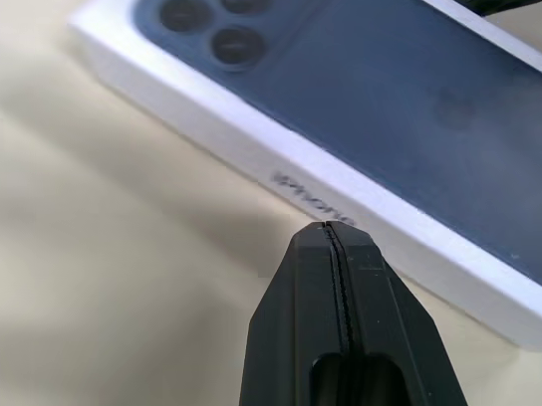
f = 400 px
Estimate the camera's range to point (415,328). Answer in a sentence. Point (415,328) sits about 0.062m away.
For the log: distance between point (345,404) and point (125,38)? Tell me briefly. Estimated: 0.104m.
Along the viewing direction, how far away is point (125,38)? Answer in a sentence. It's about 0.108m away.
